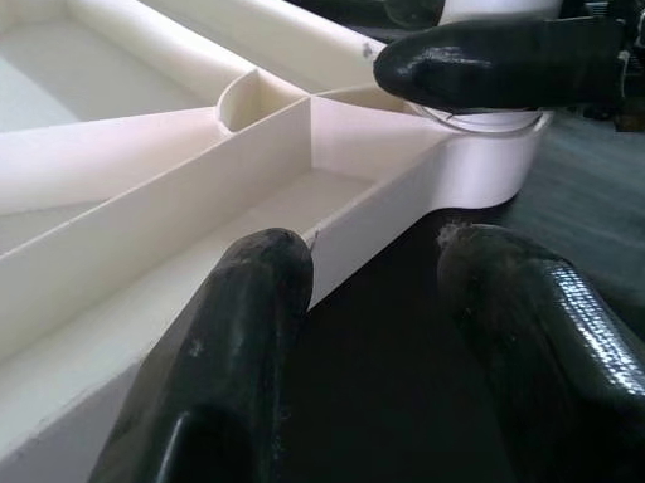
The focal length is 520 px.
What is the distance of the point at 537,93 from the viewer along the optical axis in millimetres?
144

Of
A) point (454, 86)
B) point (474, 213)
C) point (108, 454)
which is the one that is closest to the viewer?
point (108, 454)

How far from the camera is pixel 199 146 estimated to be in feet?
0.603

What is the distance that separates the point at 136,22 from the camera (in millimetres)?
239

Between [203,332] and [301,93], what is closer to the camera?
[203,332]

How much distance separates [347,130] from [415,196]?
3.6cm

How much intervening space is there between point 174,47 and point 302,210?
0.106 meters

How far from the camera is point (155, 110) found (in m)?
0.226

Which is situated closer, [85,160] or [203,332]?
[203,332]

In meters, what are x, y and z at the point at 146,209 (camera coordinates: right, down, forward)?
(-0.055, -0.010, 0.161)

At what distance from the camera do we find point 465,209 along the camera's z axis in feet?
0.669

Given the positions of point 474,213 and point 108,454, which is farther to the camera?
point 474,213

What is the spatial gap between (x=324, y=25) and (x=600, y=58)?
12.0cm

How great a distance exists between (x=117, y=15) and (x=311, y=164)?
0.439 ft

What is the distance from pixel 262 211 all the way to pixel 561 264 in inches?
5.05

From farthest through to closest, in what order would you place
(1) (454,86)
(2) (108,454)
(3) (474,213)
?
1. (3) (474,213)
2. (1) (454,86)
3. (2) (108,454)

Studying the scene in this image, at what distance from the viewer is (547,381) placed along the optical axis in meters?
0.063

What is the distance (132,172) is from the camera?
0.183 m

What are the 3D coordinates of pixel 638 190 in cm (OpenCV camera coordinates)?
(13.7, -2.2, 21.5)

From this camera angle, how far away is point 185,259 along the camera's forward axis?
0.173m

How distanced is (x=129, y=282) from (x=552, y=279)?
13.5 cm

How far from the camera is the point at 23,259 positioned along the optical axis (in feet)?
0.459

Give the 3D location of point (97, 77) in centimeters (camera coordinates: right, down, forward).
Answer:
(-10.6, -7.8, 24.1)
